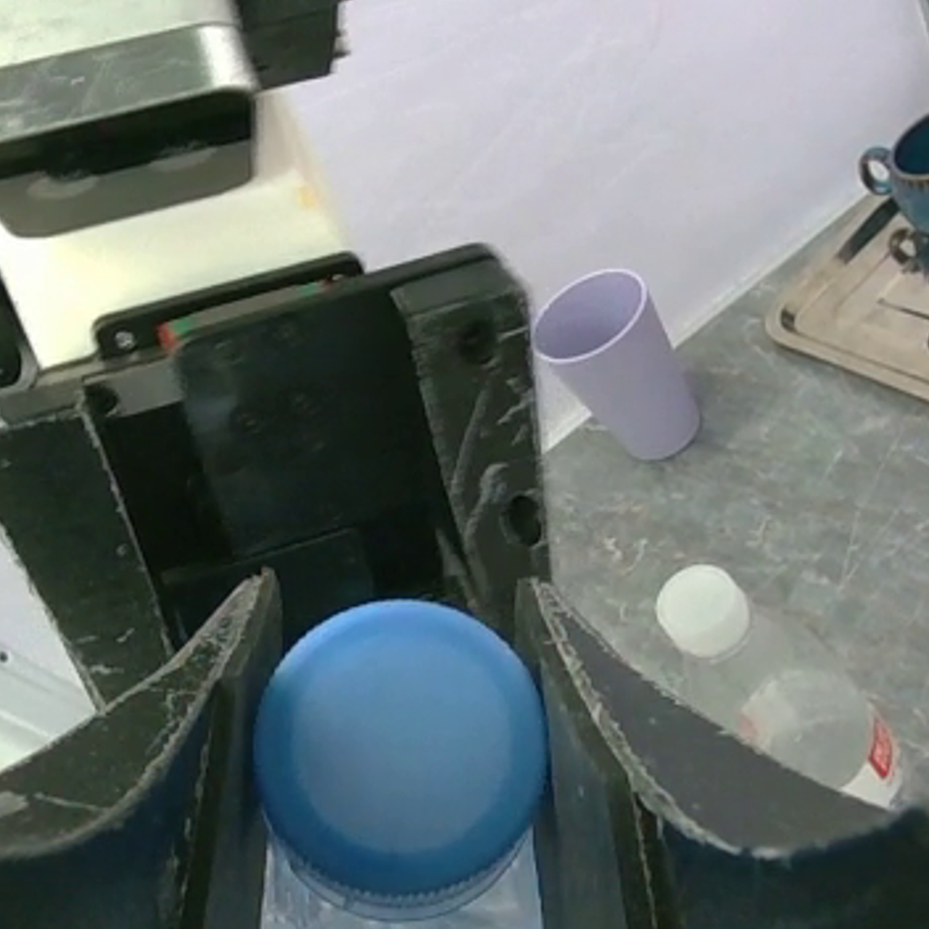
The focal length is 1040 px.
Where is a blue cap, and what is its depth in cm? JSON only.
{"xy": [402, 721], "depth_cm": 11.1}
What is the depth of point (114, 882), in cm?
6.0
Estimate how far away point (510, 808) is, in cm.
10.8
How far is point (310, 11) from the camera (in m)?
0.149
